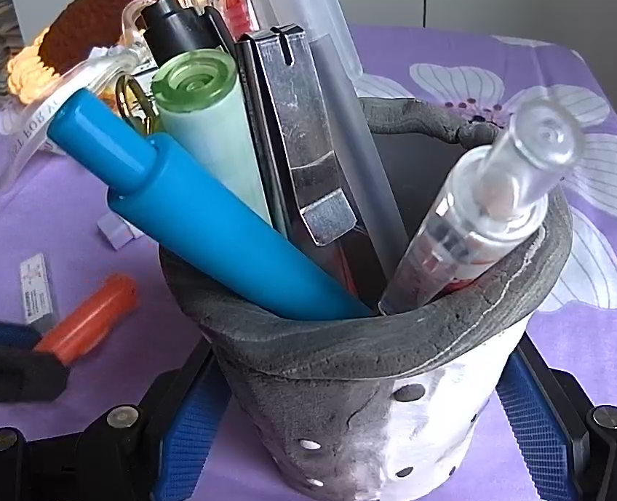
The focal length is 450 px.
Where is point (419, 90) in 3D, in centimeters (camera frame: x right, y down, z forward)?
(7.9, -11.5, 30.2)

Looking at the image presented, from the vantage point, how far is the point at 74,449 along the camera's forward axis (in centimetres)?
7.5

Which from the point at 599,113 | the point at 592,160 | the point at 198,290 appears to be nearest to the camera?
the point at 198,290

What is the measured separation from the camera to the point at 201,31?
2.66 inches

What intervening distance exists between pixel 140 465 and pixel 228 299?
3.9cm

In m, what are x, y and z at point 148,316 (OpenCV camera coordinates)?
(-0.069, 0.029, 0.184)

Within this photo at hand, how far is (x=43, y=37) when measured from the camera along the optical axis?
1.227ft

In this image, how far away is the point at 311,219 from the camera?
0.08 m

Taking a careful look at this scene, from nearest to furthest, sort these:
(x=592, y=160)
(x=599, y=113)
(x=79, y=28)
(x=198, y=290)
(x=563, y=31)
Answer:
(x=198, y=290), (x=592, y=160), (x=599, y=113), (x=79, y=28), (x=563, y=31)

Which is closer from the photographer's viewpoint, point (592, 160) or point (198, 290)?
point (198, 290)

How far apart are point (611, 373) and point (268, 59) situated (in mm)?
161

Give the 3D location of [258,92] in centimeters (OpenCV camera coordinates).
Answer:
(-0.9, -2.5, 7.0)

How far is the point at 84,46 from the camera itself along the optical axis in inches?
12.56

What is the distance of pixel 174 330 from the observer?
178 mm

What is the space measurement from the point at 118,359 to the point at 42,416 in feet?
0.14

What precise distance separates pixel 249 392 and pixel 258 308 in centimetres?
2.3

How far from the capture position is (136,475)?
2.77 inches

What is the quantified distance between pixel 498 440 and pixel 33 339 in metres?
0.17

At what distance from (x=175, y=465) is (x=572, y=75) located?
387mm

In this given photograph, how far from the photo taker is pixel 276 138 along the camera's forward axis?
7.3 centimetres

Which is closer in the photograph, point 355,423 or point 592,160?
point 355,423

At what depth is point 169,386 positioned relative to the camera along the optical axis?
0.09 metres
